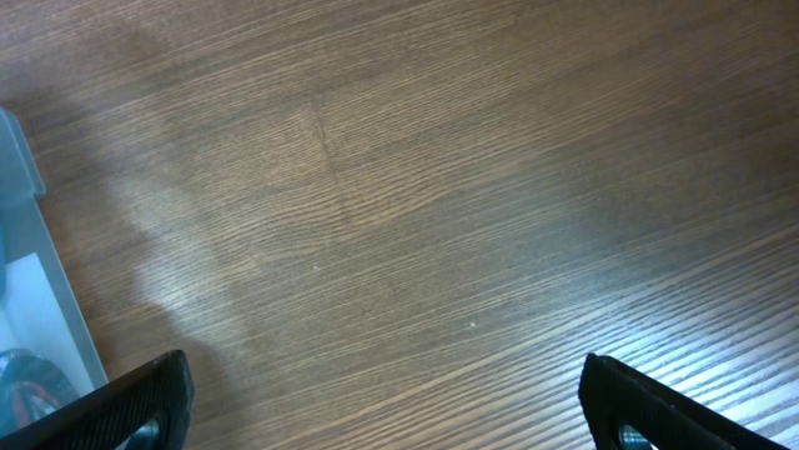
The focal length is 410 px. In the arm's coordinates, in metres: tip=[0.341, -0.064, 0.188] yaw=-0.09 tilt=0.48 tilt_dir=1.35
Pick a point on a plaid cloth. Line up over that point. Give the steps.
Plaid cloth: pixel (38, 391)
Where the gripper would land: (378, 284)
Error right in the image: about -0.192 m
Error up in the image: about -0.054 m
Image right, in the arm's axes = (cos(yaw), sin(yaw)) = (cos(-0.09), sin(-0.09)) = (0.996, -0.090)
Image up, in the arm's axes = (-sin(yaw), cos(yaw)) = (0.090, 0.996)
Move = error right * image right + error up * image up = -0.192 * (0.996, -0.090) + (-0.054) * (0.090, 0.996) = (-0.196, -0.037) m
Target = tip + move = (0.341, -0.064) + (-0.196, -0.037) = (0.145, -0.101) m
Distance to move = sqrt((-0.196)^2 + (-0.037)^2) = 0.199 m
Lined up before the move (within 0.02 m)? 0.199 >= 0.02, so no
